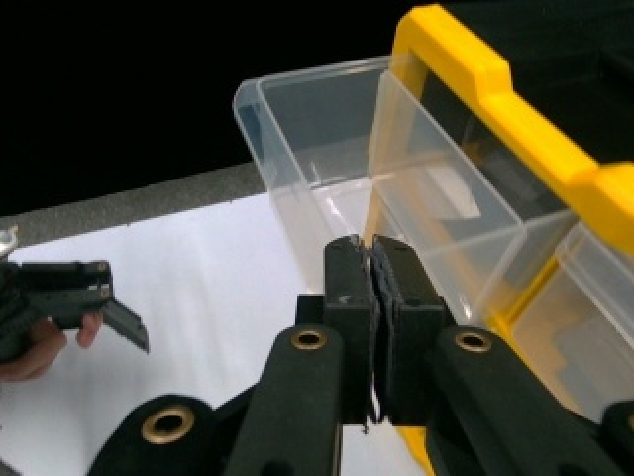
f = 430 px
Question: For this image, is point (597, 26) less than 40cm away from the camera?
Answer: Yes.

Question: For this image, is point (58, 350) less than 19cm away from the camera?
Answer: No.

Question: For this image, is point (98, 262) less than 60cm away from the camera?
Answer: Yes.

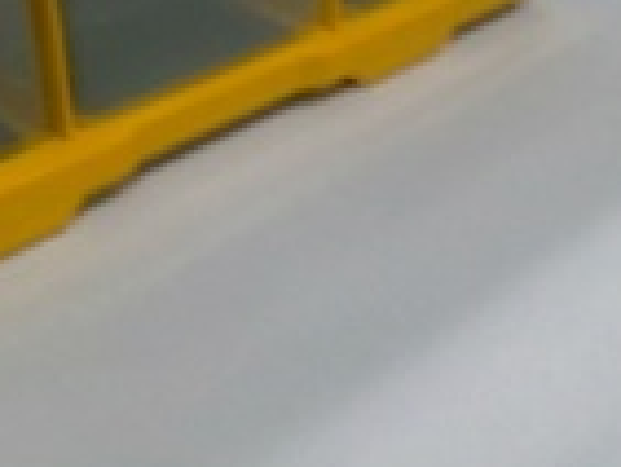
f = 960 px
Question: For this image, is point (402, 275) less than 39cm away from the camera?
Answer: Yes.

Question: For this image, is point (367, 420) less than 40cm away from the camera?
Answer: Yes.

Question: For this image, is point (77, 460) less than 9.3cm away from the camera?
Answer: No.

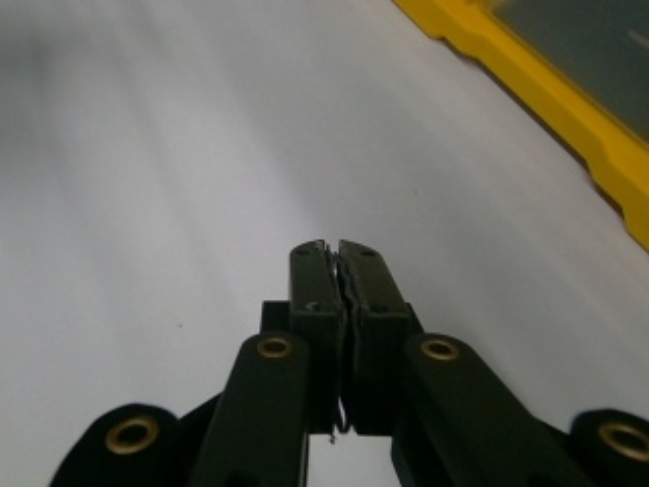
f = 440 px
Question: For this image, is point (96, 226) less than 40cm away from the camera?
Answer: Yes.

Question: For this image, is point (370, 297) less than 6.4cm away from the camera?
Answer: No.

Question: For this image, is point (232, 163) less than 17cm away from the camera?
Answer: No.

